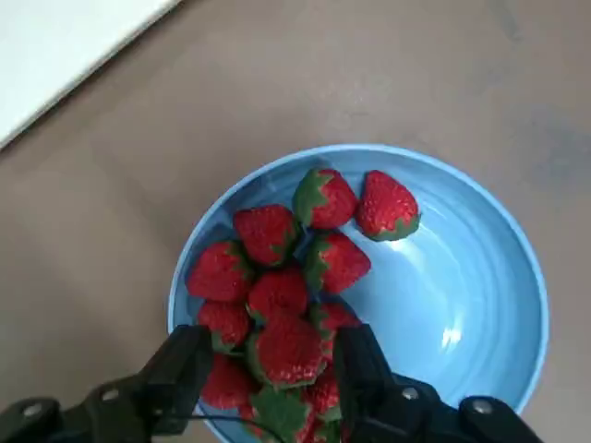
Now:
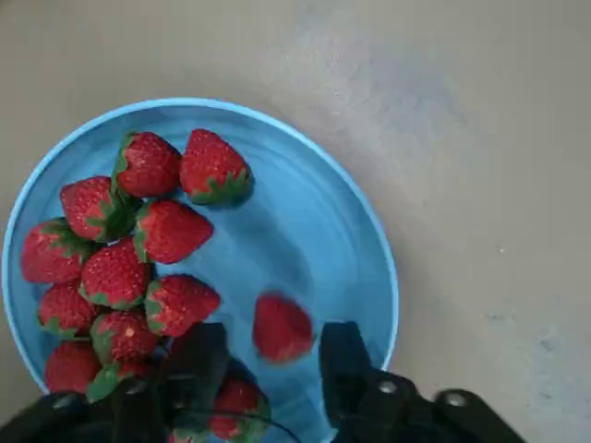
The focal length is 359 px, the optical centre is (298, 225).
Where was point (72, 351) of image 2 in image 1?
[225, 366]
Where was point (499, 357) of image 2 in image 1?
out of view
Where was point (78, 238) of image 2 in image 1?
[249, 261]
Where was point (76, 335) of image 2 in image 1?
[231, 350]
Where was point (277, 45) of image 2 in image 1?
[448, 102]
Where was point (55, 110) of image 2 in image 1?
[229, 137]
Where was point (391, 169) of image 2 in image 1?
[534, 221]
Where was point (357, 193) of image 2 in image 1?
[525, 244]
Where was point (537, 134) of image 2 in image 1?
out of view
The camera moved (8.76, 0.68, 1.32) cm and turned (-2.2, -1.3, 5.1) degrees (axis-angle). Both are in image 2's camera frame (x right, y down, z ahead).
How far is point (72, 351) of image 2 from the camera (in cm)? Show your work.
Same point in image 1: (225, 366)
Lens distortion: small
Without the rotation = (225, 366) rotated by (2.2, 1.3, -5.1) degrees = (246, 355)
Parallax in x = 246 - 72 = 174 px
Pixels from centre = 246 - 298 = -52 px
Depth = (focal length * move right - pixels from centre * move ahead) / parallax = (359 * 8.76 - (-52) * 1.32) / 174 = (3144.84 - (-68.64)) / 174 = 3213.48 / 174 = 18.5 cm
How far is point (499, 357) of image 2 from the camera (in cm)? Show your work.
Same point in image 1: out of view, so can't triangulate
Estimated depth ~ 19.8 cm
